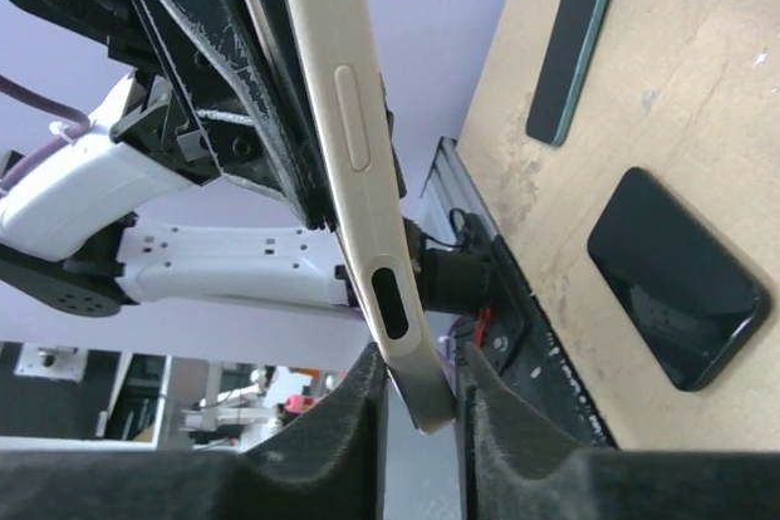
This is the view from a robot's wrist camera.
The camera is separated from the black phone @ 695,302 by 0.293m.
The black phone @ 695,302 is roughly 0.070m across.
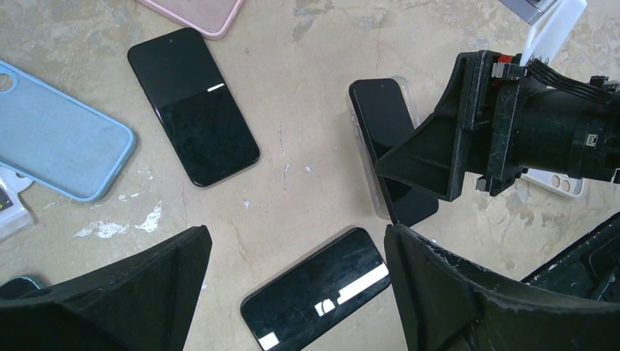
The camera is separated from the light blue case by 0.271m.
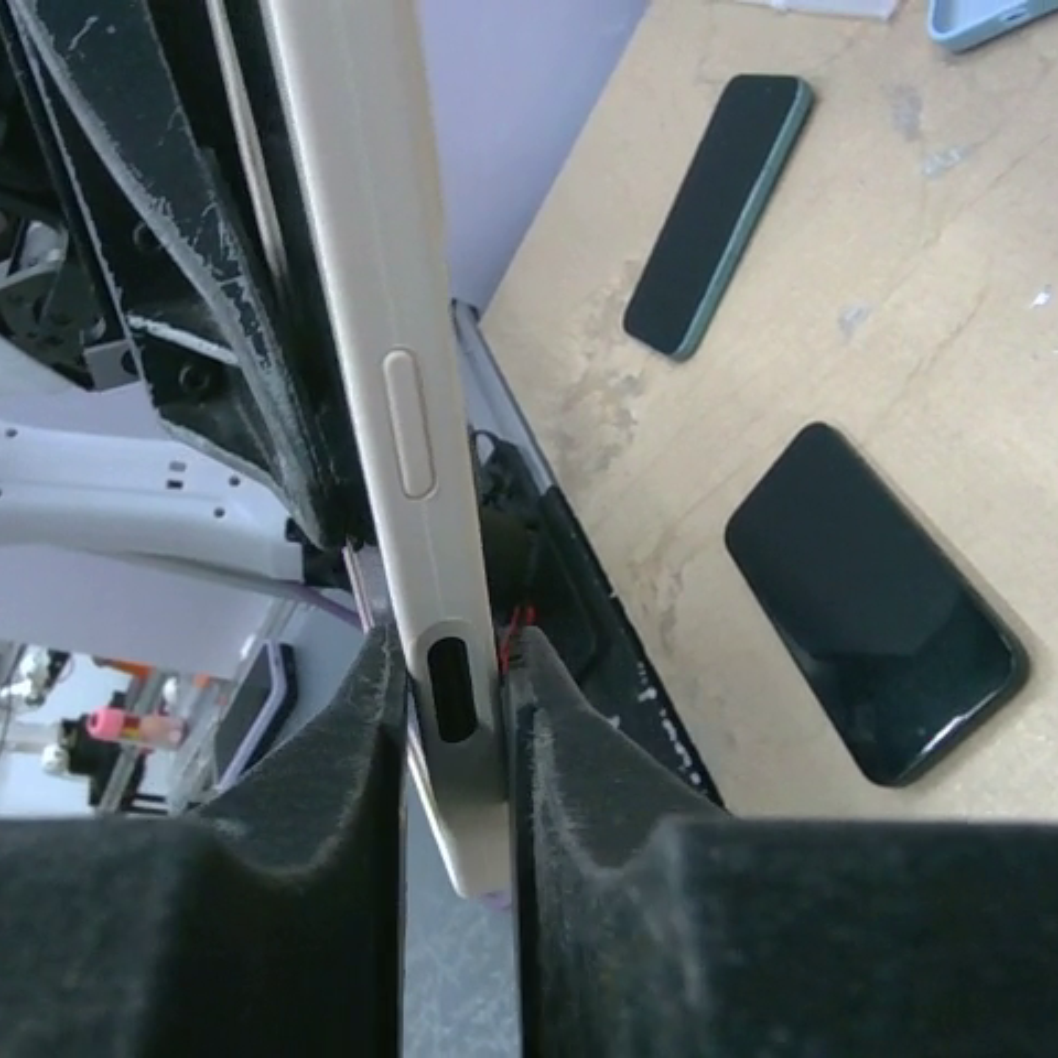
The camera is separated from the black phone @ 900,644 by 0.341m.
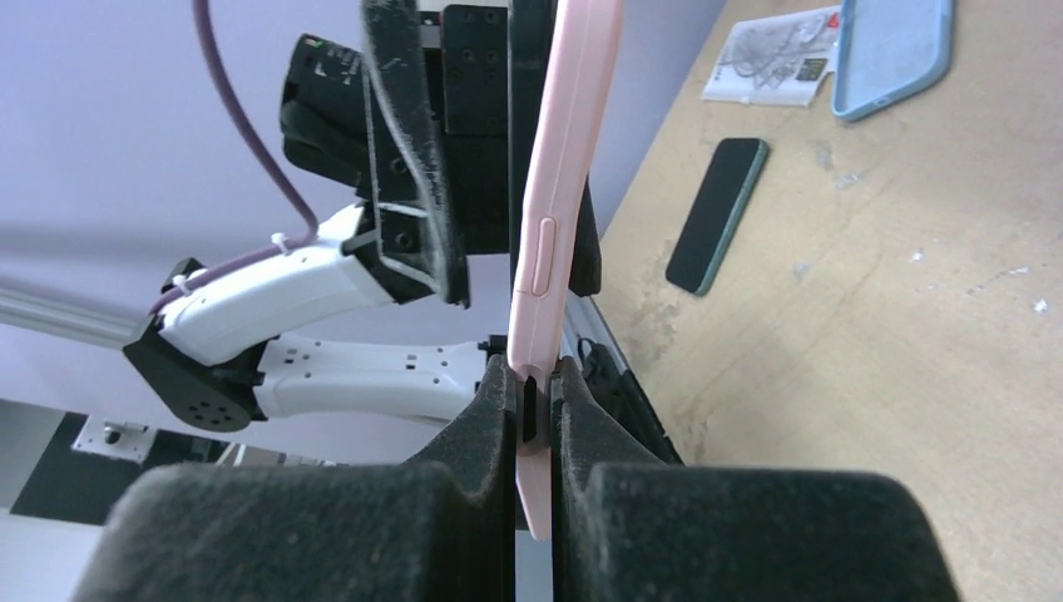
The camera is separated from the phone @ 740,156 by 0.487m.
